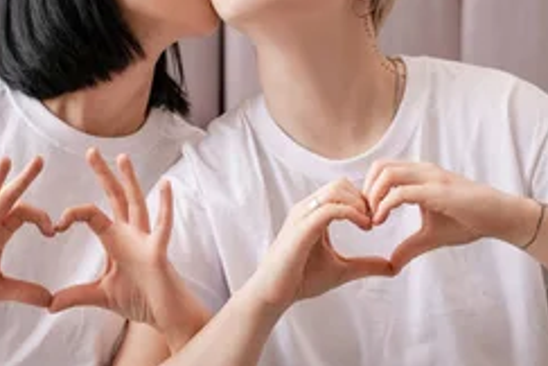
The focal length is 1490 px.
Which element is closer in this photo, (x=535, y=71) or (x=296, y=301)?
(x=296, y=301)

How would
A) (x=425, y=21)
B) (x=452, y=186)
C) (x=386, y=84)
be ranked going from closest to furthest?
(x=452, y=186)
(x=386, y=84)
(x=425, y=21)

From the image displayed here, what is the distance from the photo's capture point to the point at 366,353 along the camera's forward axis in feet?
4.57

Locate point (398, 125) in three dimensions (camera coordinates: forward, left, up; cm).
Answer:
(140, -12, 5)

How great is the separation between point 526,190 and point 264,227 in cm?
25

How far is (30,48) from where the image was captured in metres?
1.42

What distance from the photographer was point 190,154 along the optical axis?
4.77ft

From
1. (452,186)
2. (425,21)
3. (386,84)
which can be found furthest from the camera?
(425,21)

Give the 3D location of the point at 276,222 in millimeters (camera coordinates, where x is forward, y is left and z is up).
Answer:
(1399, -2, -37)

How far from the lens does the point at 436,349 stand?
139 centimetres

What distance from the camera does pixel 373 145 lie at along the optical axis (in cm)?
140

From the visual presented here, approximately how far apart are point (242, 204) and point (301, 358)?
6.0 inches

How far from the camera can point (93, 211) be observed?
124cm

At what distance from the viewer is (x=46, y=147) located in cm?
143

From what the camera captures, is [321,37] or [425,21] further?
[425,21]

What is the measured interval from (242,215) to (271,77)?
138mm

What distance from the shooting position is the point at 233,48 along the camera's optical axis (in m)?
2.34

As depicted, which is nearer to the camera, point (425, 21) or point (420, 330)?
point (420, 330)

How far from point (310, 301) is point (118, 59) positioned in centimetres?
29

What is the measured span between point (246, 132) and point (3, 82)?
0.81 feet

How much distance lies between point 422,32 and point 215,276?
107 cm

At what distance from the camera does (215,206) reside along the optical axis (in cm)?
140

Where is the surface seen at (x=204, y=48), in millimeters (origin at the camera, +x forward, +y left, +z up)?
(2336, 110, 212)
